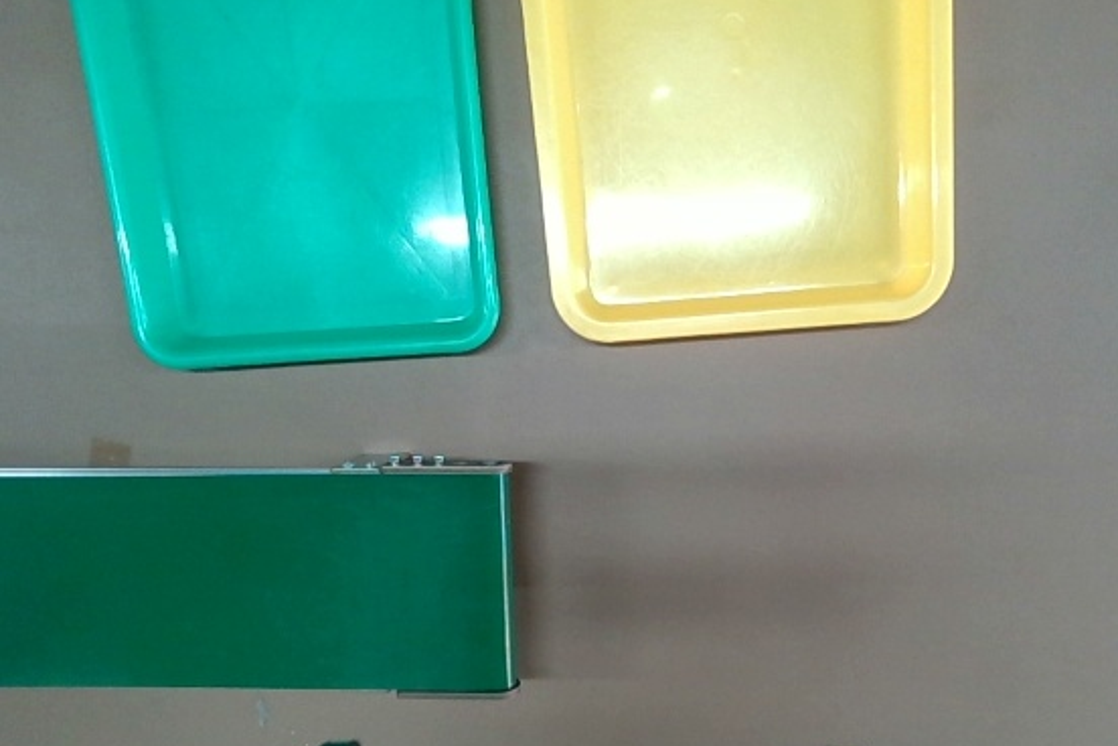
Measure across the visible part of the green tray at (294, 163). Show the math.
Real span ≈ 25.0 cm
Edges: (107, 182), (483, 159)
Span in the image = √((483 - 107)² + (182 - 159)²) = 377 px
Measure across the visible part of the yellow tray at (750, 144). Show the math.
Real span ≈ 26.7 cm
Edges: (541, 167), (950, 167)
Span in the image = 950 - 541 = 409 px
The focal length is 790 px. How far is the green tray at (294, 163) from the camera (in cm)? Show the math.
Depth = focal length · real span / span in the image = 790 · 25.0 / 377 = 52.4 cm
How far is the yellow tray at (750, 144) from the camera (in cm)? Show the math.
Depth = focal length · real span / span in the image = 790 · 26.7 / 409 = 51.6 cm
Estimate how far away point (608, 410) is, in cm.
55.9
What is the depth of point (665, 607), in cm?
58.6
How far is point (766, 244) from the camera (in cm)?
53.7
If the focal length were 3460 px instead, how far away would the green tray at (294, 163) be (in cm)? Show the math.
Depth = focal length · real span / span in the image = 3460 · 25.0 / 377 = 229.4 cm
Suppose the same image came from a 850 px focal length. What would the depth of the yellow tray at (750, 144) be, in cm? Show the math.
Depth = focal length · real span / span in the image = 850 · 26.7 / 409 = 55.5 cm
